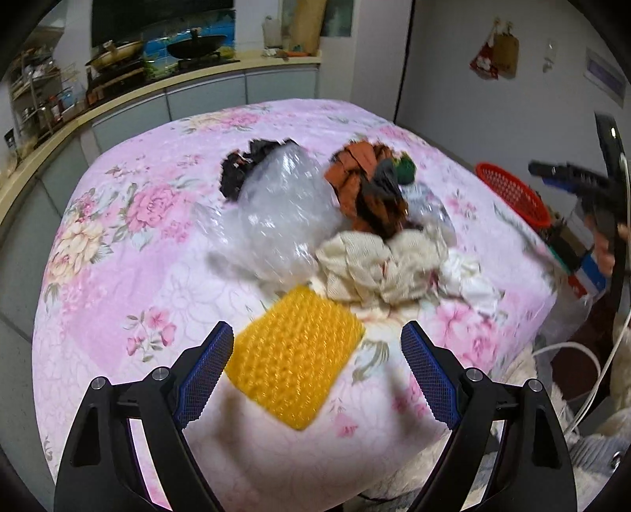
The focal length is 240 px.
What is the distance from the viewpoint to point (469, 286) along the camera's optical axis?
0.167m

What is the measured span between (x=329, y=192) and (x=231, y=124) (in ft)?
1.140

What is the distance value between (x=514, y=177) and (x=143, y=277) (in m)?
0.712

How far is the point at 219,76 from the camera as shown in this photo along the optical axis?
2.535 feet

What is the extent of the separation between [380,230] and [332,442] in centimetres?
14.3

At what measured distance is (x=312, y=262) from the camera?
152mm

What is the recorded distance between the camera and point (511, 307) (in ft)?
0.550

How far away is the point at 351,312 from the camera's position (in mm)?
153

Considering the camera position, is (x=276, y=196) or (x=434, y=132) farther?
(x=434, y=132)

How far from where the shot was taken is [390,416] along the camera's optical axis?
4.77 inches

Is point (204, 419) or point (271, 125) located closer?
point (204, 419)

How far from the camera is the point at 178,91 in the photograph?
71.8cm

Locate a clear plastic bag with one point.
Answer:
[284, 208]

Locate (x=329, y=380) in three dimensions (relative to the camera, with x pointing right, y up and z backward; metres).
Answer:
(0.008, -0.067, -0.127)

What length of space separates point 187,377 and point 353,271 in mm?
111

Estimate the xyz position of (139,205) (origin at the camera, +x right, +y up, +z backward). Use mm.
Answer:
(-211, 68, -231)

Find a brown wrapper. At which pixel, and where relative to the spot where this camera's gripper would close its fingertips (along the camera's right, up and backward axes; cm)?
(363, 184), offset (3.1, 8.4, -1.7)

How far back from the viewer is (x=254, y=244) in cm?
14.5

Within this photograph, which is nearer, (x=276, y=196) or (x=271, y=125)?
(x=276, y=196)
